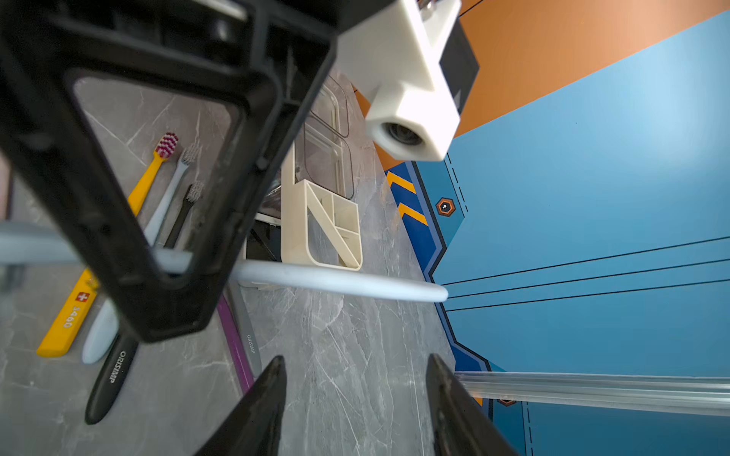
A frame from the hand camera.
[request] I need to know whether the yellow toothbrush @ 54,347 is less than 40 centimetres from the hand's fingertips. True or false?
[reply] True
[request] How far laterally do the gripper fingers have to travel to be aligned with the slim white plastic toothbrush @ 105,326?
[reply] 18.1 centimetres to the left
[request] L/R offset to the black toothbrush @ 118,363 from the tips?
[reply] 17.2 centimetres to the left
[request] What's the forward offset of the slim white plastic toothbrush @ 105,326 from the fingertips along the tool axis?
[reply] 6.8 centimetres
[request] What is the remaining forward travel for the fingers to reach the black toothbrush @ 118,363?
[reply] 5.7 centimetres
